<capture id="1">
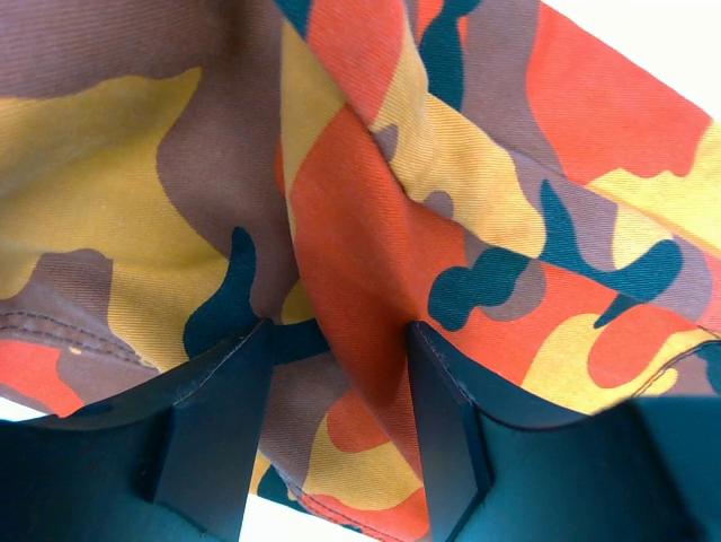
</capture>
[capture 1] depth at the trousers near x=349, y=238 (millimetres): 128
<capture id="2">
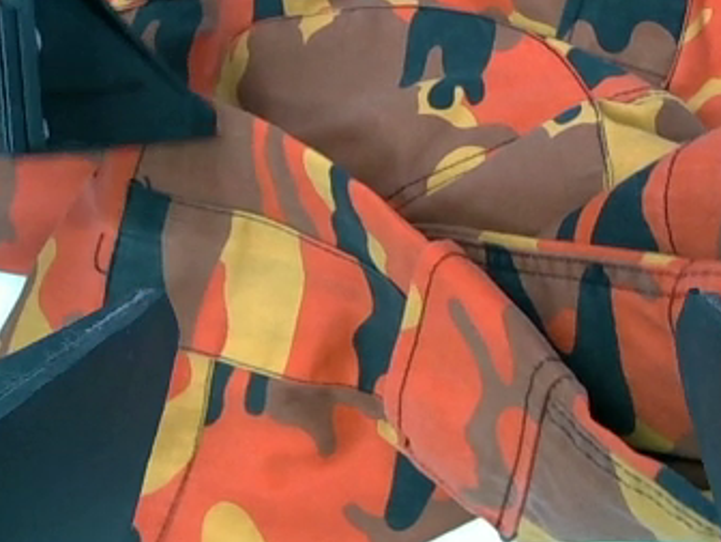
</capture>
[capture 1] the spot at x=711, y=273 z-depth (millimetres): 151
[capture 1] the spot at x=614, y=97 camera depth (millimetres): 132
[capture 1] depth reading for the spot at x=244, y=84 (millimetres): 119
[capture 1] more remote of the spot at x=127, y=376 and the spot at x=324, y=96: spot at x=127, y=376
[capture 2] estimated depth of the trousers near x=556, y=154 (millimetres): 305
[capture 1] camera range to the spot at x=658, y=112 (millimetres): 135
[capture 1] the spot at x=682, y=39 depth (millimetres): 129
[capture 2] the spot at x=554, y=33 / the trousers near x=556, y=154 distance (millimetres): 100
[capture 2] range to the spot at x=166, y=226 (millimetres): 384
